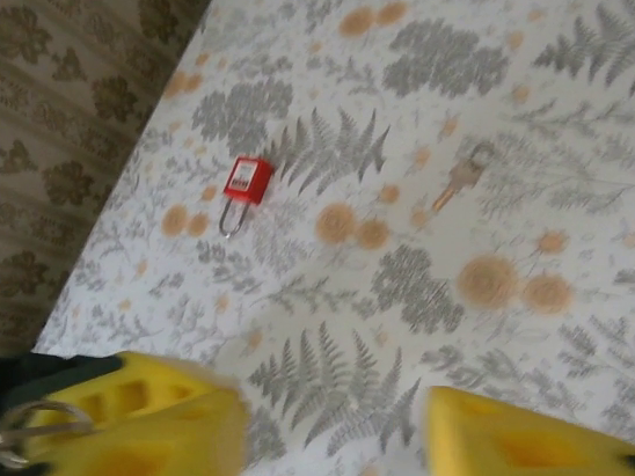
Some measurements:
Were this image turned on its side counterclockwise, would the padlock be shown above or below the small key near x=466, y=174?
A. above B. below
B
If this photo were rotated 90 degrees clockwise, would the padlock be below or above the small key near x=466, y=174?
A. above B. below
A
